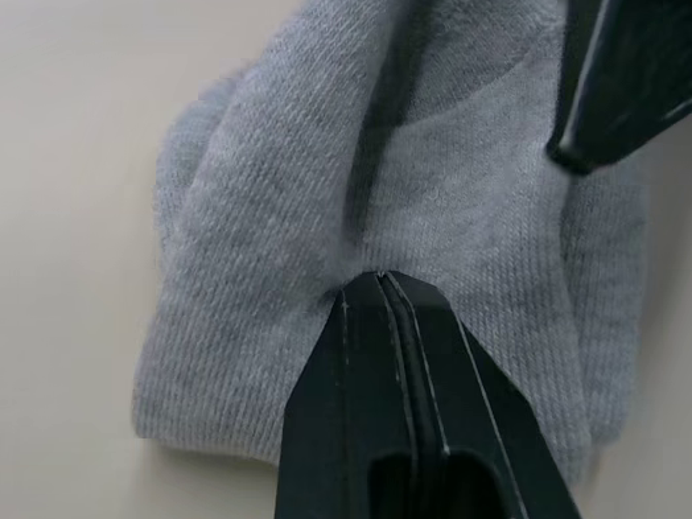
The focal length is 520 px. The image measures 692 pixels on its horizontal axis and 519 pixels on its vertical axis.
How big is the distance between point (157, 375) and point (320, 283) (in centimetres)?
3.0

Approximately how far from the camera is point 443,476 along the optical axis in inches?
2.27

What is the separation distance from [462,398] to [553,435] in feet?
0.094

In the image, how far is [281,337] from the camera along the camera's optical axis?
0.084m

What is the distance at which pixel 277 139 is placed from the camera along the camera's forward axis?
86mm

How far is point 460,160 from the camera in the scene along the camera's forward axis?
106 mm

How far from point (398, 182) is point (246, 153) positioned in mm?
35

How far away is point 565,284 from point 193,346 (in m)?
0.062

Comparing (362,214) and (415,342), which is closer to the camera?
(415,342)

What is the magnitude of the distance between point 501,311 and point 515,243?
0.039 ft

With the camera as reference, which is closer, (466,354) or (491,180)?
(466,354)

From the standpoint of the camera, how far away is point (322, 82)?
0.295 feet

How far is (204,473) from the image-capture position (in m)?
0.088

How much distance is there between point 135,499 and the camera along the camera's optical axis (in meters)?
0.086

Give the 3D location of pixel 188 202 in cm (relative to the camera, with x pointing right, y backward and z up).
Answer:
(-2.7, -8.7, 1.0)

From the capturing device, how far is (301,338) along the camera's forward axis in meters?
0.084

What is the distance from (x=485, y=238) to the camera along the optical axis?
0.092m

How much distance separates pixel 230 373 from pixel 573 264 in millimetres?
62

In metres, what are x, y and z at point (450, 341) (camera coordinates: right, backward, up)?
(0.014, -0.070, -0.011)

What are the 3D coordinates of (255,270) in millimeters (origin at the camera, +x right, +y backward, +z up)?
(-15, -83, -2)
